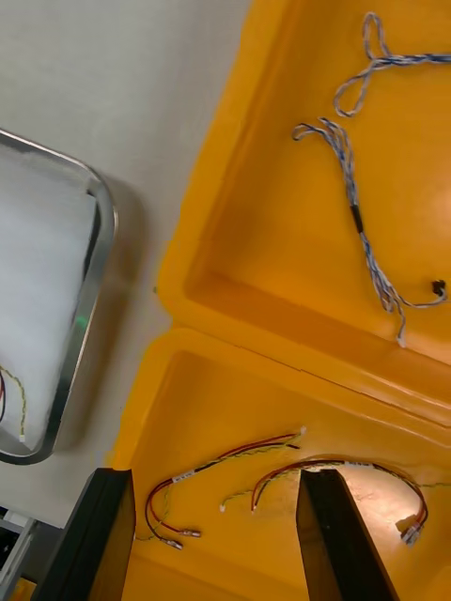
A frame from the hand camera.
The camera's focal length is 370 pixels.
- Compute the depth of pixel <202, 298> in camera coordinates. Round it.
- 0.22 m
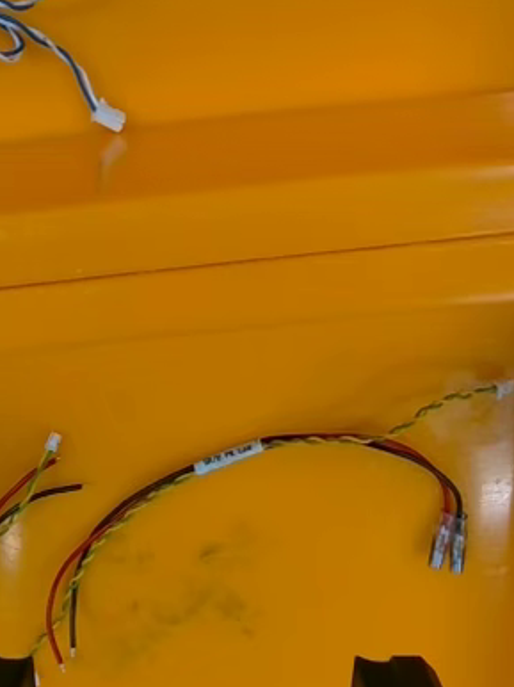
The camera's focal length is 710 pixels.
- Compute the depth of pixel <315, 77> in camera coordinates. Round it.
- 0.19 m
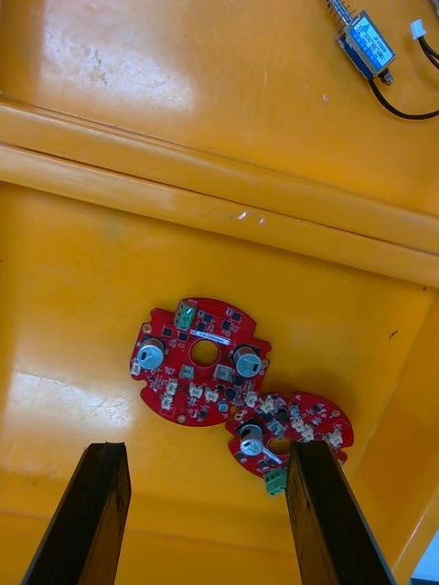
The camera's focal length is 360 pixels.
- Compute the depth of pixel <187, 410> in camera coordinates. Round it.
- 0.25 m
